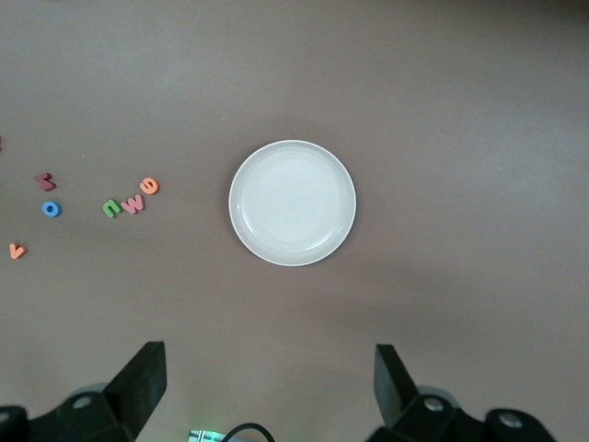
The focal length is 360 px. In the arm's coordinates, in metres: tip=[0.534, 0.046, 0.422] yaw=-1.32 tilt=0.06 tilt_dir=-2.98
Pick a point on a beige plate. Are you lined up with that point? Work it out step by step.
Beige plate: at (291, 202)
Going straight down, the gripper lands at: (288, 213)
Gap right in the image ≈ 0.004 m
Gap up in the image ≈ 0.019 m
Image right, in the arm's axes = (cos(yaw), sin(yaw)) = (cos(-1.32), sin(-1.32)) = (0.248, -0.969)
Image up, in the arm's axes = (-sin(yaw), cos(yaw)) = (0.969, 0.248)
Move = gap right * image right + gap up * image up = 0.004 * (0.248, -0.969) + 0.019 * (0.969, 0.248) = (0.019, 0.001) m
New position = tip + move = (0.534, 0.046) + (0.019, 0.001) = (0.553, 0.047) m
Distance to move = sqrt(0.019^2 + 0.001^2) = 0.019 m
Lined up (within 0.02 m)? 0.019 < 0.02, so yes
